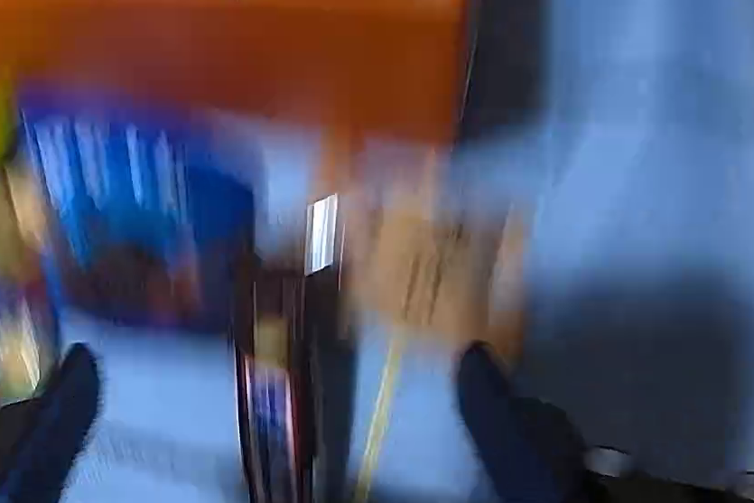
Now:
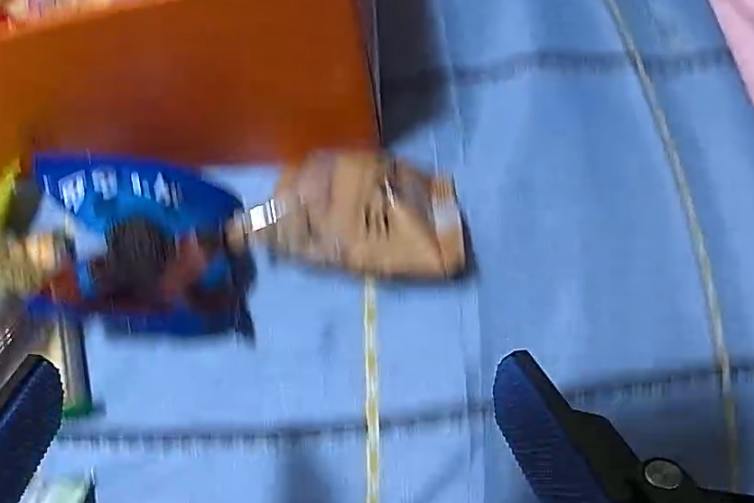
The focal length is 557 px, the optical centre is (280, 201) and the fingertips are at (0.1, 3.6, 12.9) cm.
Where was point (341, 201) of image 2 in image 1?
[388, 246]
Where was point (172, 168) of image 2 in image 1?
[182, 131]
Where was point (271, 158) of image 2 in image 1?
[312, 121]
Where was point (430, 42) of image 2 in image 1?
[538, 29]
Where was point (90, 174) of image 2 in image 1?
[80, 147]
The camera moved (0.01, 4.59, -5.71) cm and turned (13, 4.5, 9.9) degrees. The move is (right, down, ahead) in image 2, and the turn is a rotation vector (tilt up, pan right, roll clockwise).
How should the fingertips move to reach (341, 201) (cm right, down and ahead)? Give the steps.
Match in image 1: (388, 246)
Lens distortion: small
With the camera's turn undone = (388, 246) rotated by (-13, -4.5, -9.9) degrees = (364, 359)
Shift in y = 359 - 201 = 158 px
Pixels from centre = 359 - 201 = 158 px
Depth = (focal length * move down - pixels from centre * move ahead) / shift = (557 * 4.59 - 158 * (-5.71)) / 158 = (2556.63 - (-902.18)) / 158 = 3458.81 / 158 = 21.9 cm
Right of the camera = (x - centre x) * depth / focal length = (341 - 280) * 21.9 / 557 = 2.4 cm
Down from the camera = (y - centre y) * depth / focal length = (201 - 201) * 21.9 / 557 = 0.0 cm
Offset = (right, down, depth) - fingertips = (2.4, 0.0, 21.9) - (0.1, 3.6, 12.9) = (2.3, -3.6, 9.0) cm
Between the fingers? no
